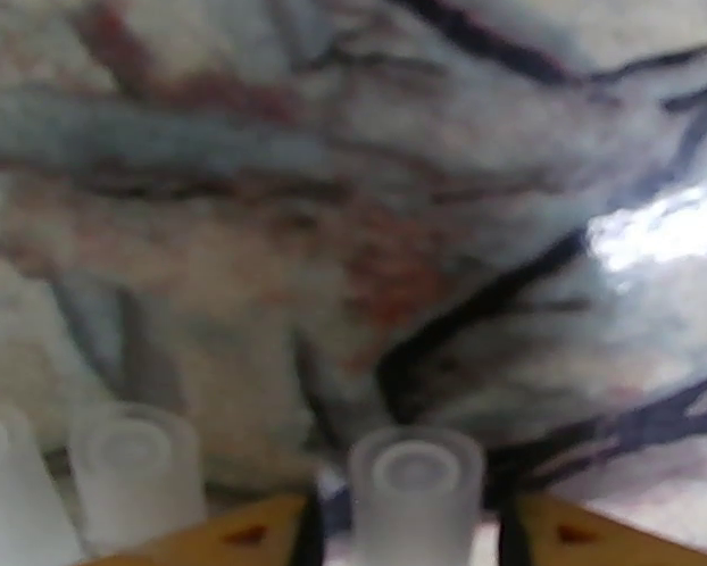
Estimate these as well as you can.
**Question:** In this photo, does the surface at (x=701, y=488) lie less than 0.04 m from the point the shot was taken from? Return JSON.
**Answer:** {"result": false}

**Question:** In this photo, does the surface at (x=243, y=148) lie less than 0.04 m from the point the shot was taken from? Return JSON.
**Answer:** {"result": false}

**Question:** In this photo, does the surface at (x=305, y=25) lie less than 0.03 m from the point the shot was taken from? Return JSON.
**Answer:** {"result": false}

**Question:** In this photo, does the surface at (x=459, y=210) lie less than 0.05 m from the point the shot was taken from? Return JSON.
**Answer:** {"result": false}

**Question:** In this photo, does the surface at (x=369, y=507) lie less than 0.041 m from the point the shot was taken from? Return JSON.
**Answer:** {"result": false}

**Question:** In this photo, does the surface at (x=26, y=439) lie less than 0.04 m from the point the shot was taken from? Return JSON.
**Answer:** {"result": false}

